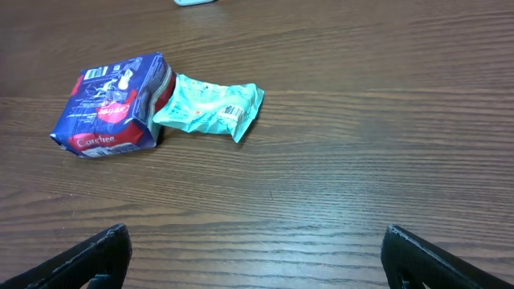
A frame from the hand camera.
How much lateral travel brings the tool tip in line with the barcode at pixel [233, 111]? A rough figure will do.
Answer: Maybe 1 inch left.
How far must you still advance to be level with the barcode at pixel [233, 111]? A rough figure will do.
Answer: 8 inches more.
